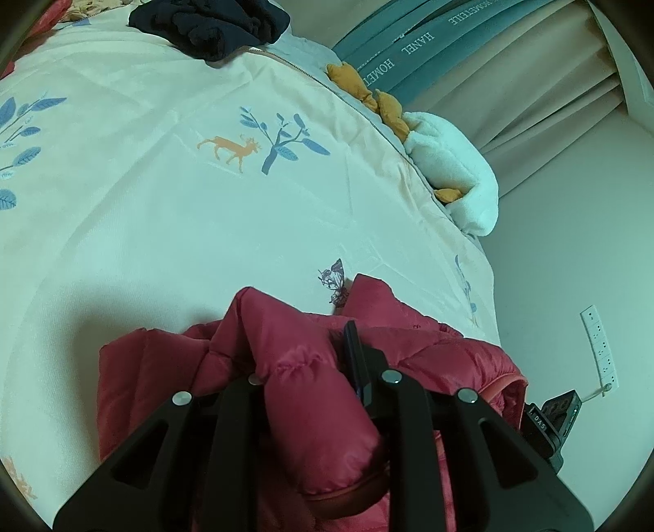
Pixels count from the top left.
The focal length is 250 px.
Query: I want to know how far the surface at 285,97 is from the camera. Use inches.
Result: Looks like 15.5 inches.
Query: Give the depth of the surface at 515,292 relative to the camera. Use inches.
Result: Depth: 39.9 inches.
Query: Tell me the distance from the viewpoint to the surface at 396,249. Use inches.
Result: It's 15.4 inches away.
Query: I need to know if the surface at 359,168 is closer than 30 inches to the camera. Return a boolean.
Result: true
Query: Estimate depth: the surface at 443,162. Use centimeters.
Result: Approximately 64.4 centimeters.
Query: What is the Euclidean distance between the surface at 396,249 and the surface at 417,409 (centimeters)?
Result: Just about 34.9 centimeters.
